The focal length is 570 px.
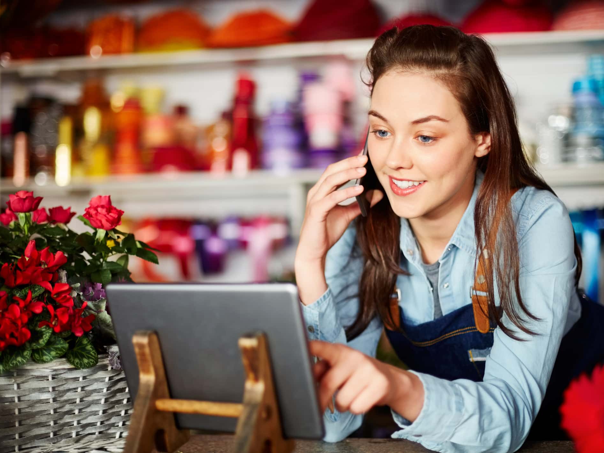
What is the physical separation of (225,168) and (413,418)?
5.09 ft

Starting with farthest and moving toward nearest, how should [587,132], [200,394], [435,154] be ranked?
[587,132] > [435,154] > [200,394]

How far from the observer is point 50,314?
2.47ft

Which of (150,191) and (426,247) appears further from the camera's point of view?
(150,191)

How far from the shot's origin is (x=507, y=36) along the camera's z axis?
193 centimetres

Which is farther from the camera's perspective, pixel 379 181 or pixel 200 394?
pixel 379 181

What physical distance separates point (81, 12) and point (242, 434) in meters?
2.46

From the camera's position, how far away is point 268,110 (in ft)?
7.15

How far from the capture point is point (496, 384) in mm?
839

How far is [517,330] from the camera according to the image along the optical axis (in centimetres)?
92

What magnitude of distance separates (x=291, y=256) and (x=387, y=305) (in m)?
1.21

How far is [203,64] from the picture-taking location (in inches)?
90.1

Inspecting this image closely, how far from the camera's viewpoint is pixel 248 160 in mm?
2123

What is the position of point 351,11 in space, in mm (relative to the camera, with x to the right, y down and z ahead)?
(175, -764, 2035)

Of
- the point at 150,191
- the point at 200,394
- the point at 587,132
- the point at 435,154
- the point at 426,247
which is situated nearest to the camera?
the point at 200,394

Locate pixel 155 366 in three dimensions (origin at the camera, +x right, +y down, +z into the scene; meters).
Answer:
(-0.17, 0.16, 0.65)

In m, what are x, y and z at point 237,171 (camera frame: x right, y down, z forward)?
(-0.24, -0.20, 2.12)

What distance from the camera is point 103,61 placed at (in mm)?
2187

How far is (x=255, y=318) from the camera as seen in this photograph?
594 millimetres

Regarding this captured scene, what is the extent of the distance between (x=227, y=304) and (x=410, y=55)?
65 cm

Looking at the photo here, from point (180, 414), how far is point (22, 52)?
2.05 m

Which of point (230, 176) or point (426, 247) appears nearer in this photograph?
point (426, 247)

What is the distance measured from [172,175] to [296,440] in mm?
1464
